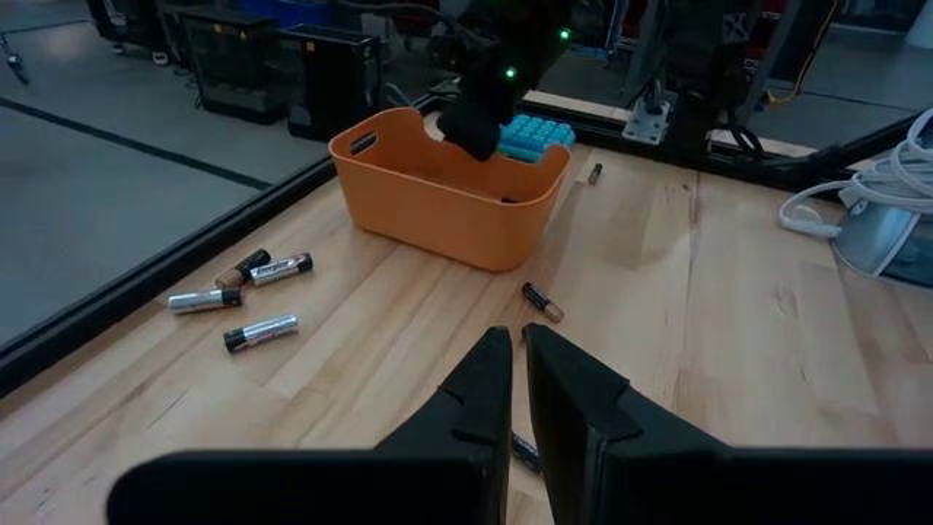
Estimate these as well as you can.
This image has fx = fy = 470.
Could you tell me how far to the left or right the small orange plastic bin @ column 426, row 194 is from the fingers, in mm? Left by 46mm.
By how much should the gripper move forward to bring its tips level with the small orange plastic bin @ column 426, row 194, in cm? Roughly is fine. Roughly 28cm.
